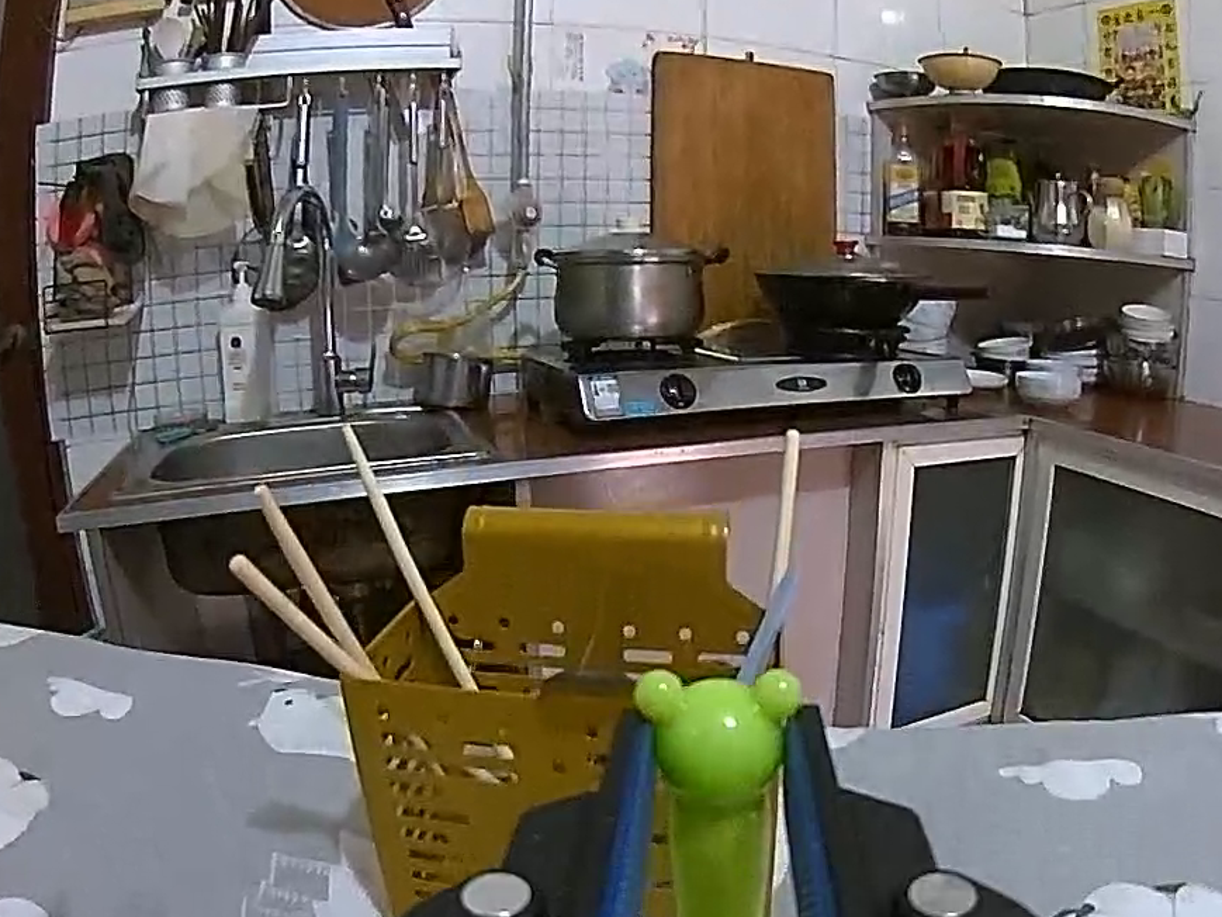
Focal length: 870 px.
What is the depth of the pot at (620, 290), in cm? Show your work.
Physical span ≈ 17.1 cm
Opposite edges: (630, 232), (632, 340)
Span in pixels = sqrt((632 - 630)^2 + (340 - 232)^2) = 108 px
Distance = focal length * physical span / span in pixels = 870 * 17.1 / 108 = 137.8 cm
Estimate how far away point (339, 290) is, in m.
1.413
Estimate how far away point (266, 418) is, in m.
1.408
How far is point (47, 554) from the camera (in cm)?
131.3
